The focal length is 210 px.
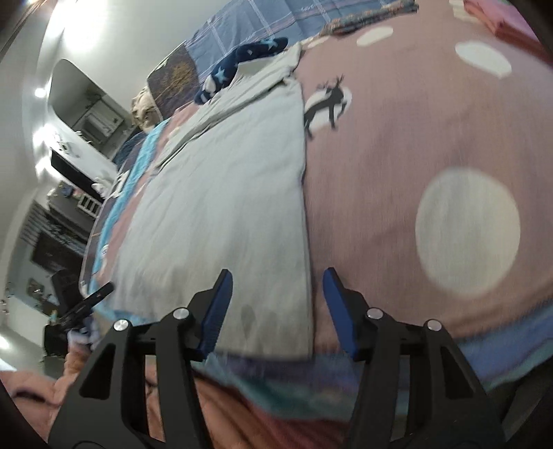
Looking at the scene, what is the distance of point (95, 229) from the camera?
750mm

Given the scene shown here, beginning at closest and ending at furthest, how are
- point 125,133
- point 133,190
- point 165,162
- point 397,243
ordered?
point 397,243 → point 165,162 → point 133,190 → point 125,133

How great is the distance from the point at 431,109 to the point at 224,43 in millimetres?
1290

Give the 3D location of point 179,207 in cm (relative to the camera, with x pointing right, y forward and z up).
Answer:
(-12.7, 25.6, 1.5)

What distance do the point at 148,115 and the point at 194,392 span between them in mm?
1780

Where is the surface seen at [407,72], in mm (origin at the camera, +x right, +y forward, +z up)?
(127, 140, 143)

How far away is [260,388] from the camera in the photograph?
96mm

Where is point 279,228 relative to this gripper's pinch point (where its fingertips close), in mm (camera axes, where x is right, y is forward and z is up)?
(0, 15, 30)

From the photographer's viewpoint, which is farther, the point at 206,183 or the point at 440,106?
the point at 206,183

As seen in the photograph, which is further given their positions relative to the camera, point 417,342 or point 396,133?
point 396,133

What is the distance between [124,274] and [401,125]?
0.40 metres

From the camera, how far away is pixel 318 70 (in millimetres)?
244

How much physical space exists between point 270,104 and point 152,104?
5.020ft

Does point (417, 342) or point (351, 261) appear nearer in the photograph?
point (417, 342)

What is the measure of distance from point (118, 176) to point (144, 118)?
630 millimetres

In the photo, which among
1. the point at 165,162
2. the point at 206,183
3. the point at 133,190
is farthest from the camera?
the point at 133,190

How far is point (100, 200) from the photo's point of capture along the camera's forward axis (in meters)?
3.10

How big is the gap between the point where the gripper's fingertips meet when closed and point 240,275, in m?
0.03

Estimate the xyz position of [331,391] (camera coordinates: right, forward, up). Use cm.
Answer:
(2.8, 7.8, -8.7)

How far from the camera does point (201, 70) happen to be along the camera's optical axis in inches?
40.74

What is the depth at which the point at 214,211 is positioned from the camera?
0.20 metres

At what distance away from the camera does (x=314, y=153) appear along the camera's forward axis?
16.5cm

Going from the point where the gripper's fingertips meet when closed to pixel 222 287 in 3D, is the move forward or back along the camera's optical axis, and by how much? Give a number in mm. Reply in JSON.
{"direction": "back", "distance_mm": 28}

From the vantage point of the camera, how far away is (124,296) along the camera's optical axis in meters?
0.24

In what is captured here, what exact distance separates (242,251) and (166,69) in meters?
1.63

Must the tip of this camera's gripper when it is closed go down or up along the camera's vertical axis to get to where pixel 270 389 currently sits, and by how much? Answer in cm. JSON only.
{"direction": "down", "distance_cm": 6.1}

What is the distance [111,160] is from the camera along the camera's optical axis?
263.5 cm
